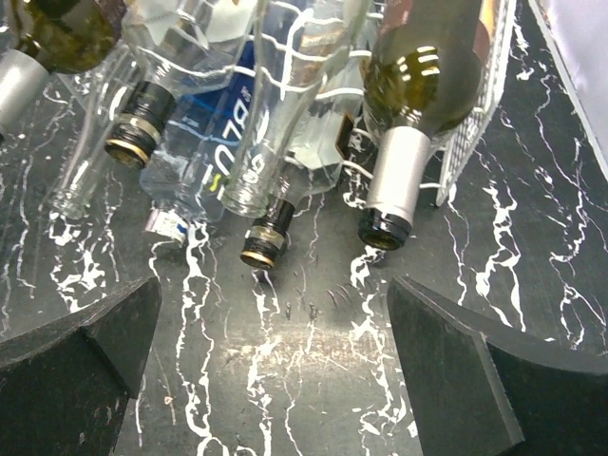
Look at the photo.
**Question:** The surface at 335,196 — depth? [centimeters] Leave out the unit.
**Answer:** 40.4

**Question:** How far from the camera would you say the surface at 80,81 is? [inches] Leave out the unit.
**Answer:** 18.5

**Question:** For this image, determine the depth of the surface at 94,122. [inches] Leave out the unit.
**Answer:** 14.6

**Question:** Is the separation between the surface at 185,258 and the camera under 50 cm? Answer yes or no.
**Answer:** yes

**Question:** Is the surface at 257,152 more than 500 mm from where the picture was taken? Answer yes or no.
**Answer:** no

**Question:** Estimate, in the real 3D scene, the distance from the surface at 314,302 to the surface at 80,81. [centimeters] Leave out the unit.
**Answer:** 37.9

